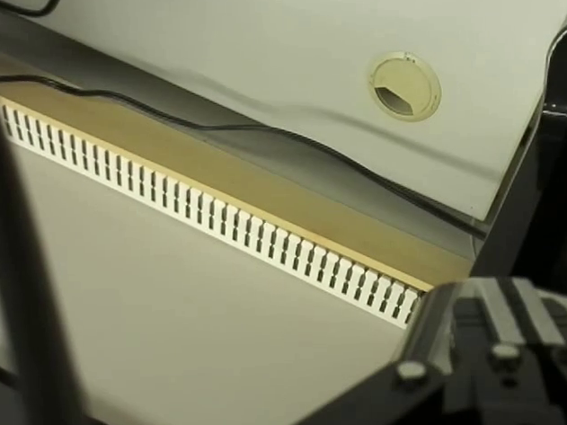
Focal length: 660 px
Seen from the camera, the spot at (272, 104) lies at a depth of 738 millimetres.
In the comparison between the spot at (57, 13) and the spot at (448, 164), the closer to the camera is the spot at (448, 164).
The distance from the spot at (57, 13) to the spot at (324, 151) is 359 millimetres.
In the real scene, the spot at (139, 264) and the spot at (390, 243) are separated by 234 millimetres, point to point.
